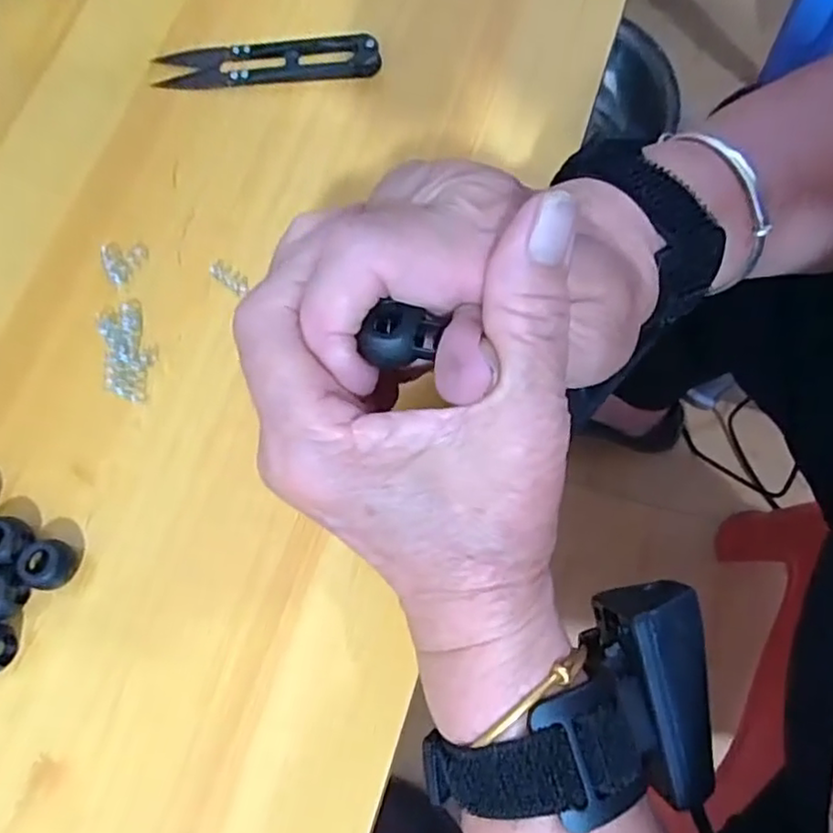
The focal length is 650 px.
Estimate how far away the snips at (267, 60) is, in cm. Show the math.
Opposite edges: (154, 65), (379, 47)
Real size ~ 10.1 cm
Size in pixels = sqrt((379 - 154)**2 + (65 - 47)**2) = 226 px
Depth = focal length * real size / size in pixels = 650 * 10.1 / 226 = 29.0 cm
